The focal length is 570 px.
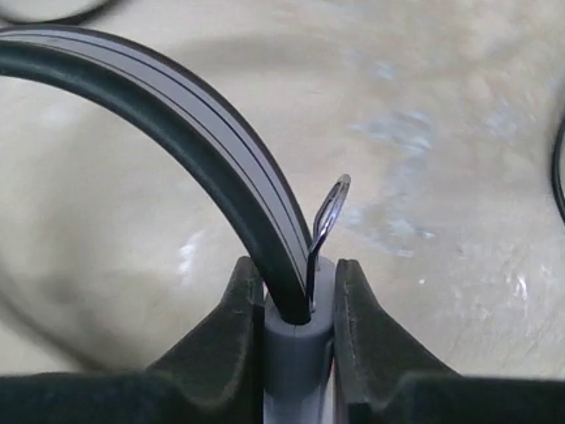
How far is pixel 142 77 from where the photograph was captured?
0.131m

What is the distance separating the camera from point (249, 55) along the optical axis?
0.220 meters

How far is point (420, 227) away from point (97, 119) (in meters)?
0.138

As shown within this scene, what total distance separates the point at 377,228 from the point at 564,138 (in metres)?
0.079

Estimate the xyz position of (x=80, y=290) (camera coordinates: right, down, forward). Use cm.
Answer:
(-8.9, 3.5, 25.3)

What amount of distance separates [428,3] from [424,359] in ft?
0.533

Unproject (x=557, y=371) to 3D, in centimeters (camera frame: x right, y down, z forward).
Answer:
(11.6, 6.7, 23.2)

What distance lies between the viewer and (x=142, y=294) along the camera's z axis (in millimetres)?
249

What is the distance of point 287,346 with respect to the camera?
8.8 cm

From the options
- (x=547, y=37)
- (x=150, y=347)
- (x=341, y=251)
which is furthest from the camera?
(x=150, y=347)

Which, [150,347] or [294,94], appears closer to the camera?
[294,94]

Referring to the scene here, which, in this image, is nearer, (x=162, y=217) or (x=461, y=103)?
(x=461, y=103)

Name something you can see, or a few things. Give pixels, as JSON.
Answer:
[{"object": "dark band", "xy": [71, 73]}]

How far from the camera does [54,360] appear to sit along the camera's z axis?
26.3cm

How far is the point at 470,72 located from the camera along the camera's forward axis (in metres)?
0.210

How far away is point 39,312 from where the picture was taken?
0.849ft

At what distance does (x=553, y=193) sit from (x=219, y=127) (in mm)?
146

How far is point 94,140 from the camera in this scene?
23.6 cm
